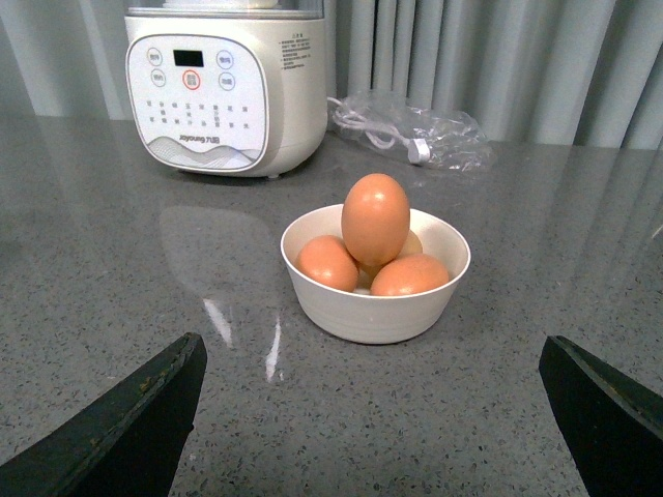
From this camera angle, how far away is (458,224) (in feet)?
1.313

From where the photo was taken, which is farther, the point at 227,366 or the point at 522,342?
the point at 522,342

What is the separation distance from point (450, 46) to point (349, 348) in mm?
533

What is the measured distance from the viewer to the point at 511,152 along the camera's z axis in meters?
0.608

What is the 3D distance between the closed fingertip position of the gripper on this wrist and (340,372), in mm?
141

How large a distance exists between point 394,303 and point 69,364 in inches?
7.36

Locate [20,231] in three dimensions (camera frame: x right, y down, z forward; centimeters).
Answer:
(-28.2, -2.0, 36.9)

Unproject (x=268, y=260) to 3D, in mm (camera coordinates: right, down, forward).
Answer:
(-52, 6, 336)

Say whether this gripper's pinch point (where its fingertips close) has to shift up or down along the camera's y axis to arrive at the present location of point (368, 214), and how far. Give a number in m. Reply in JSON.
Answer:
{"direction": "up", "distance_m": 0.045}

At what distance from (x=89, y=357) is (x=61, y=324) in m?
0.043

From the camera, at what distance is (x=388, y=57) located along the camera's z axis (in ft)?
2.031

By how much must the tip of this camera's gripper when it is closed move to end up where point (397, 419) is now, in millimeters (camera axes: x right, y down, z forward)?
(25, 61, 107)

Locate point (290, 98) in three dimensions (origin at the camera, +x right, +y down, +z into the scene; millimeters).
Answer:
(-43, -160, 425)

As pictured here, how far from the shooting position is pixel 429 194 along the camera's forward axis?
463mm

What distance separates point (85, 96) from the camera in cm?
73.4

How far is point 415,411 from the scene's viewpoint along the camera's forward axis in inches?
8.33

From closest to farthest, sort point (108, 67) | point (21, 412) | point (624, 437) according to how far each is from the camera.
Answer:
1. point (624, 437)
2. point (21, 412)
3. point (108, 67)

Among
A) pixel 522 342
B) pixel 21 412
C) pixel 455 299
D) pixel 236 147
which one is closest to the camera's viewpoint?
pixel 21 412

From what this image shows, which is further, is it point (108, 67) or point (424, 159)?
point (108, 67)

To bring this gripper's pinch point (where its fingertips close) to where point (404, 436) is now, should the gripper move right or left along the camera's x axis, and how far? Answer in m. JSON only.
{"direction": "right", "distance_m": 0.027}

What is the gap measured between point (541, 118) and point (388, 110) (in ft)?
0.878

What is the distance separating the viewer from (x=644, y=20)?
0.561m

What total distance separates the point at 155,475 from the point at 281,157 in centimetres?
40.3

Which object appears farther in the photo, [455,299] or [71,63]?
[71,63]

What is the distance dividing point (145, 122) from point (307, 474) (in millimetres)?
393

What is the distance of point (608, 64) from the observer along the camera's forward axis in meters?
0.607

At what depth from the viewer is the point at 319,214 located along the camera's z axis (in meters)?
0.303
